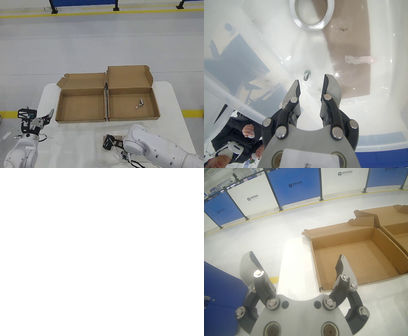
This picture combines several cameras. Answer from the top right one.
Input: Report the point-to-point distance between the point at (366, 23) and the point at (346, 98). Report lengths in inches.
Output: The vector from the point at (366, 23) to the point at (346, 98) has a length of 6.0 inches.
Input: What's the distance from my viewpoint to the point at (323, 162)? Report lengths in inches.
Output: In this image, the depth of the point at (323, 162) is roughly 1.7 inches.
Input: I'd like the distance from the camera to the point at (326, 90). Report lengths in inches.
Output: In this image, the depth of the point at (326, 90) is roughly 4.0 inches.
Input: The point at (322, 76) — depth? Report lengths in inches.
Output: Seen from the camera, the point at (322, 76) lies at a depth of 6.2 inches.
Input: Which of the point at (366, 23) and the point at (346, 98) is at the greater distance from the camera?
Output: Of the point at (366, 23) and the point at (346, 98), the more remote from the camera is the point at (346, 98).
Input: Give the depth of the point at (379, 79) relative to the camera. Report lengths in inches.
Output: The estimated depth of the point at (379, 79) from the camera is 5.7 inches.
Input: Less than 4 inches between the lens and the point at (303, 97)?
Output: no
